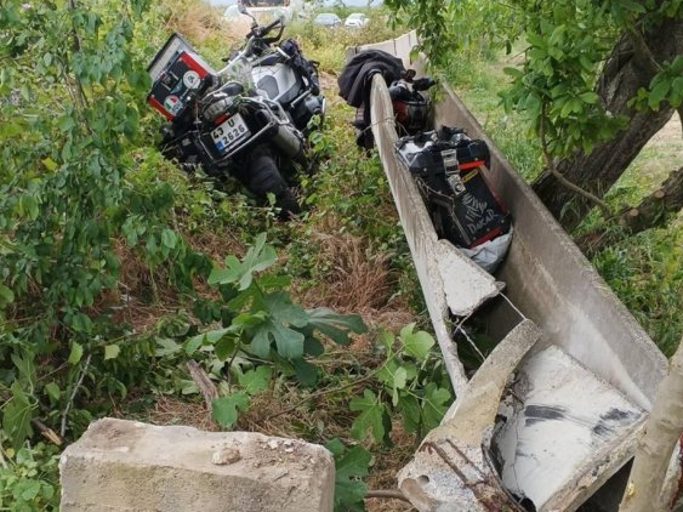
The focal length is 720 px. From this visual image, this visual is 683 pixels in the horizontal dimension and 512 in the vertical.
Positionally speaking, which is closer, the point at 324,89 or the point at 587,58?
the point at 587,58

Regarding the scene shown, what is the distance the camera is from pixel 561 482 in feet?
7.88

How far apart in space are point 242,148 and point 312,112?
1240 mm

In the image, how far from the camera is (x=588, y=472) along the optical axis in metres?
2.33

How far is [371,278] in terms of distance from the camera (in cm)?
431

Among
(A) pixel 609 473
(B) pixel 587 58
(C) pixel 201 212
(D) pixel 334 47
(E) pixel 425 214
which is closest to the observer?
(A) pixel 609 473

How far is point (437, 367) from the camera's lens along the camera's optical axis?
3366mm

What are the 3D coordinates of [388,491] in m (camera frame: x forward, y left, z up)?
(2.69, -0.17, -0.87)

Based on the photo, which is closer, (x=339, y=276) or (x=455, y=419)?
(x=455, y=419)

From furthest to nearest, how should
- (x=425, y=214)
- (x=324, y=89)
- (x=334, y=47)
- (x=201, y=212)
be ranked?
(x=334, y=47)
(x=324, y=89)
(x=201, y=212)
(x=425, y=214)

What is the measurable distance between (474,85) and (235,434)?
26.2 feet

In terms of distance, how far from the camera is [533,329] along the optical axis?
2878mm

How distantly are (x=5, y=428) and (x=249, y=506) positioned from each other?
120cm

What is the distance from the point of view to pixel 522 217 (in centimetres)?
381

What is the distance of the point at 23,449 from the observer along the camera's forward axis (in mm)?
2663

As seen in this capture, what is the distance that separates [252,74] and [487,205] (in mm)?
3143

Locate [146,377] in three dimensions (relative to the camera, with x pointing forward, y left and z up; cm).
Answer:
(335, 91, -57)

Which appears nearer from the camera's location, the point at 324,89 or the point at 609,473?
the point at 609,473

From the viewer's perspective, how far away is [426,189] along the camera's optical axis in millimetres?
3982

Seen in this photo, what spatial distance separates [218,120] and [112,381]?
101 inches

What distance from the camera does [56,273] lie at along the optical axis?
10.1 ft

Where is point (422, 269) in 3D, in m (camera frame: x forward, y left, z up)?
(3.72, -0.42, -0.07)

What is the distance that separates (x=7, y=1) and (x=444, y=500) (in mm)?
2412
